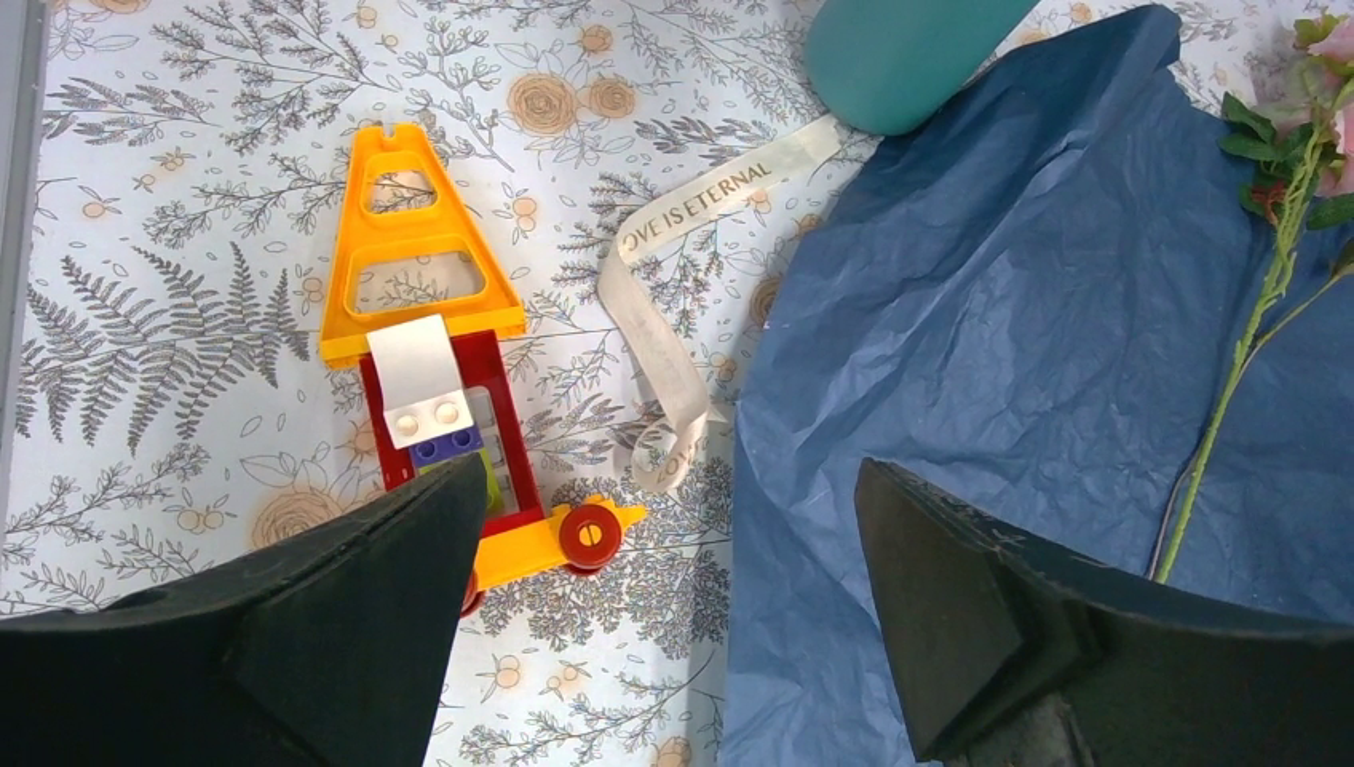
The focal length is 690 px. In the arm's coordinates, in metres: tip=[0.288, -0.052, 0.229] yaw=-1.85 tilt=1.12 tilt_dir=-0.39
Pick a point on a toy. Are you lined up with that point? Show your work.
Toy: at (420, 350)
Where the gripper would land, going straight down: (594, 516)
Error right in the image ≈ -0.077 m
Error up in the image ≈ 0.068 m
Image right, in the arm's axes = (cos(yaw), sin(yaw)) = (cos(-1.85), sin(-1.85)) = (-0.276, -0.961)
Image up, in the arm's axes = (-sin(yaw), cos(yaw)) = (0.961, -0.276)
Move = error right × image right + error up × image up = -0.077 × (-0.276, -0.961) + 0.068 × (0.961, -0.276) = (0.087, 0.055) m
Target = tip + move = (0.288, -0.052) + (0.087, 0.055) = (0.375, 0.003) m
Length of the move = √(0.087² + 0.055²) = 0.103 m
Lined up (within 0.02 m)? 0.103 ≥ 0.02, so no
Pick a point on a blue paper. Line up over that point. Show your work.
Blue paper: at (1022, 280)
Where the gripper would land, going straight down: (594, 516)
Error right in the image ≈ 0.255 m
Error up in the image ≈ 0.145 m
Image right, in the arm's axes = (cos(yaw), sin(yaw)) = (cos(-1.85), sin(-1.85)) = (-0.276, -0.961)
Image up, in the arm's axes = (-sin(yaw), cos(yaw)) = (0.961, -0.276)
Move = error right × image right + error up × image up = 0.255 × (-0.276, -0.961) + 0.145 × (0.961, -0.276) = (0.069, -0.285) m
Target = tip + move = (0.288, -0.052) + (0.069, -0.285) = (0.357, -0.337) m
Length of the move = √(0.069² + (-0.285)²) = 0.293 m
Lined up before the move (within 0.02 m)? 0.293 ≥ 0.02, so no
